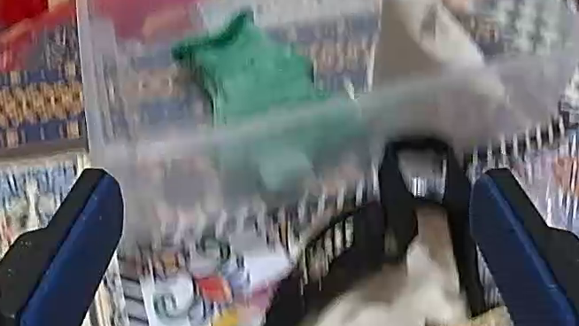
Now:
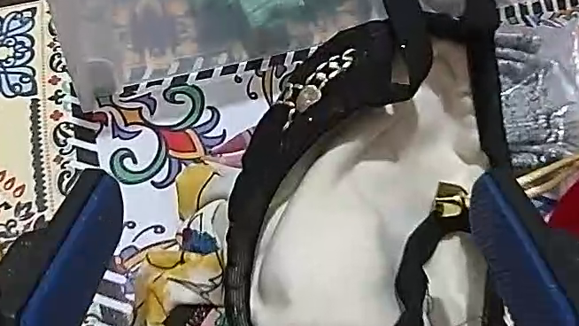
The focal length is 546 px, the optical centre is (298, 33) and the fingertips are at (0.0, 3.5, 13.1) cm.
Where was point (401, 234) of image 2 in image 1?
out of view
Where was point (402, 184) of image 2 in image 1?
[395, 324]
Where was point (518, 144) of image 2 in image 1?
[494, 282]
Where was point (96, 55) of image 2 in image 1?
[136, 216]
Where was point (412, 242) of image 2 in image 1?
out of view
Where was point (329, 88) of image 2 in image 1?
[335, 262]
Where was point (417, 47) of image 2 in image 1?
[405, 221]
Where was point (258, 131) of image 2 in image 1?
[278, 290]
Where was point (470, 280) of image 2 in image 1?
out of view
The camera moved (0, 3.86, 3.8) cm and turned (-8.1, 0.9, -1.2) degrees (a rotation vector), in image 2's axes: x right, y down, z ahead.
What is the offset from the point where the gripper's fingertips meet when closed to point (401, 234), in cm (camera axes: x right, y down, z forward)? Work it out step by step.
Match in image 1: out of view, so can't triangulate
Depth by eye ≈ 15.4 cm
Right of the camera ≈ 3.1 cm
Down from the camera ≈ 6.0 cm
Offset = (right, down, depth) - fingertips = (3.1, 6.0, 15.4) - (0.0, 3.5, 13.1) = (3.1, 2.5, 2.3) cm
Between the fingers? no
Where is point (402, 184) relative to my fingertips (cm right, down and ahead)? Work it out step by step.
Match in image 1: (395, 324)
Lens distortion: too large to triangulate
Depth by eye ≈ 16.4 cm
Right of the camera ≈ 3.2 cm
Down from the camera ≈ 4.7 cm
Offset = (right, down, depth) - fingertips = (3.2, 4.7, 16.4) - (0.0, 3.5, 13.1) = (3.2, 1.2, 3.3) cm
Between the fingers? no
